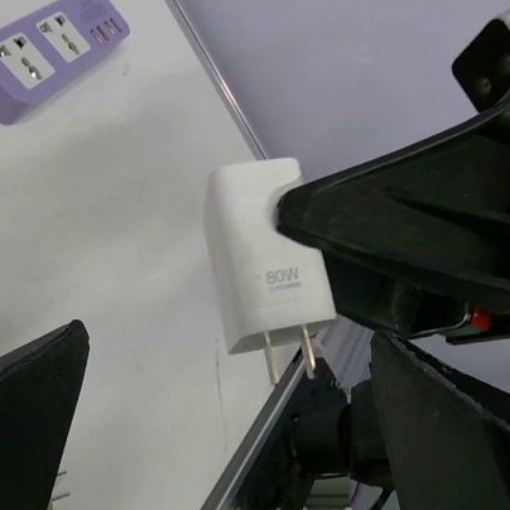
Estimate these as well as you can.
Query: If you number the objects in this photo along a horizontal line so that the purple power strip at pixel (48,52) gets a larger number than the plug at pixel (268,258), do you start counting from the left or right?
Result: right
Query: If this photo were flipped top-to-bottom, which side of the purple power strip at pixel (48,52) would the plug at pixel (268,258) be on: right or left?
Result: right
Query: Once the picture is rotated 180 degrees, which would have the larger top-origin y pixel value, the purple power strip at pixel (48,52) or the plug at pixel (268,258)?
Result: the purple power strip
